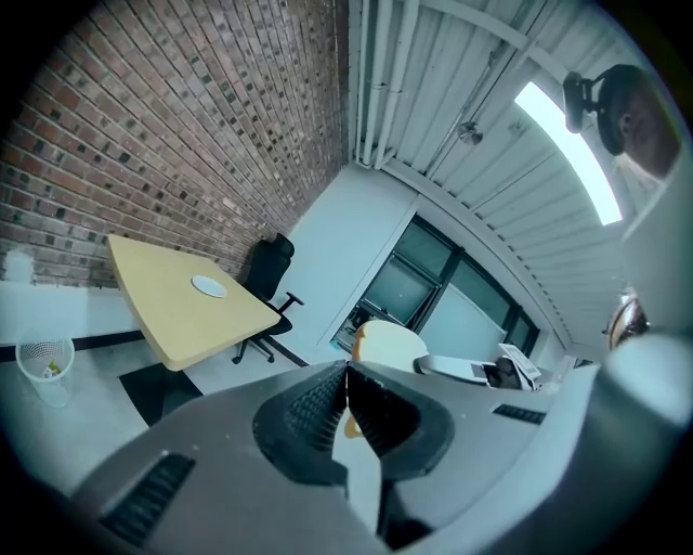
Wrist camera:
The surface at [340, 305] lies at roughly 6.3 feet from the camera.
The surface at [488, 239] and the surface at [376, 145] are 6.8 feet apart.
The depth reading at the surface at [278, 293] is 6.2 feet.
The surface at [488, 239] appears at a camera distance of 6.4 feet.
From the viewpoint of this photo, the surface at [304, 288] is 6.3 feet away.
